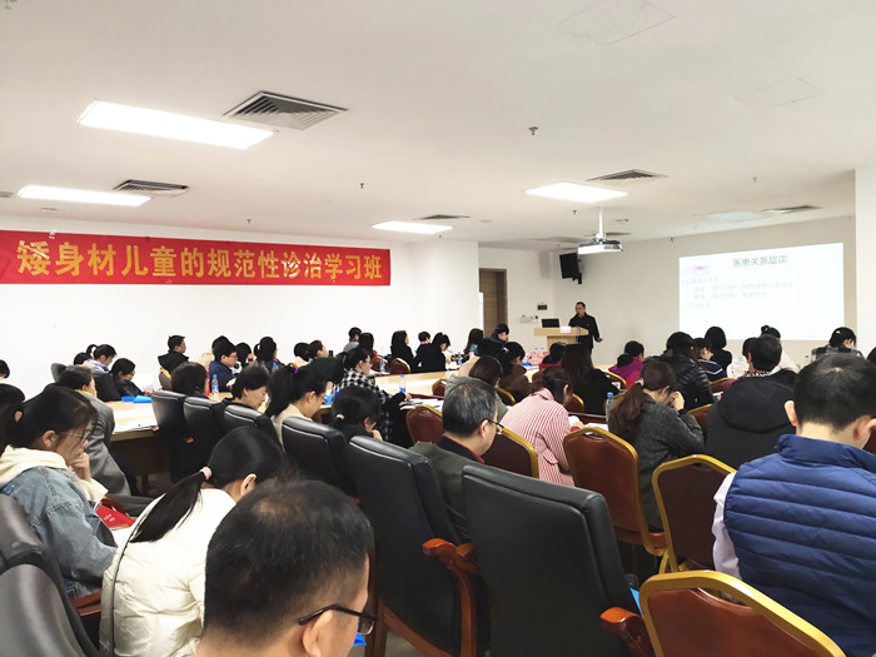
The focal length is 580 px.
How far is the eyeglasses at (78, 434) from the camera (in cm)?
205.0
